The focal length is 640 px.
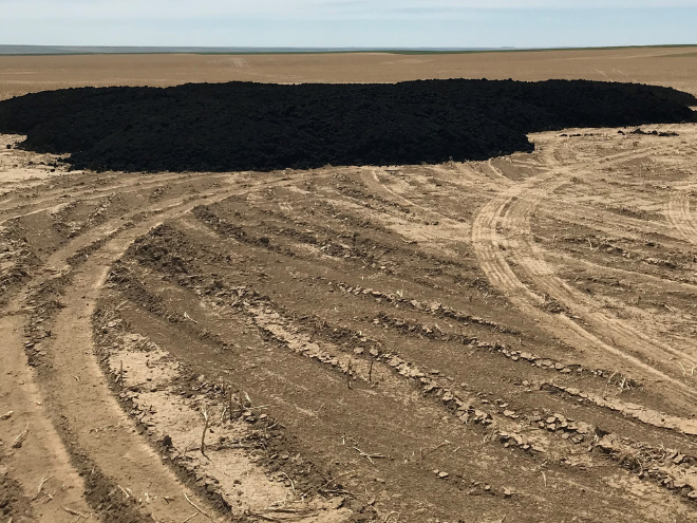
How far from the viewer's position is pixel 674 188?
11.5 metres

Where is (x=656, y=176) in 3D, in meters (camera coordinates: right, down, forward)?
(6.13, -1.68, 12.50)

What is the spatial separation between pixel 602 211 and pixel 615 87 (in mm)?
15348

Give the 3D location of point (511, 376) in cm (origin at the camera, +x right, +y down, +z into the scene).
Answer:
(134, 95, 523)

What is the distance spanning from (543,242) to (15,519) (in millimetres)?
6918

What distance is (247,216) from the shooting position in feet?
33.4

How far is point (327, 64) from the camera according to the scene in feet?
224

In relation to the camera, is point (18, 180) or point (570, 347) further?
point (18, 180)

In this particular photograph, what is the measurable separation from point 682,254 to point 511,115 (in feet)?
40.0

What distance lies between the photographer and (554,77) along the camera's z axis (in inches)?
1762

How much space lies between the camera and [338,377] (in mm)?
5323

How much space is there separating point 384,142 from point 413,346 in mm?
9775

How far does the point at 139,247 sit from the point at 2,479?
4.70 metres

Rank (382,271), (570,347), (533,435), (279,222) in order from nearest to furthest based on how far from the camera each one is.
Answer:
(533,435)
(570,347)
(382,271)
(279,222)

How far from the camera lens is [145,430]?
4.65 meters

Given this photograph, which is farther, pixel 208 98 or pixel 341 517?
pixel 208 98

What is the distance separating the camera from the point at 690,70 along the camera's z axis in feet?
154

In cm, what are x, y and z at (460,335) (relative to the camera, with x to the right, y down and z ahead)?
(105, 69, 596)

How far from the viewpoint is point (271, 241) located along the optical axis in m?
8.88

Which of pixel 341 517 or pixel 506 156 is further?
pixel 506 156

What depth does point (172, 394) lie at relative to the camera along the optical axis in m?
5.12

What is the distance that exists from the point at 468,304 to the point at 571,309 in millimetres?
1051

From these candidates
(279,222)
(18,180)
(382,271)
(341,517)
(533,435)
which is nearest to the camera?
(341,517)
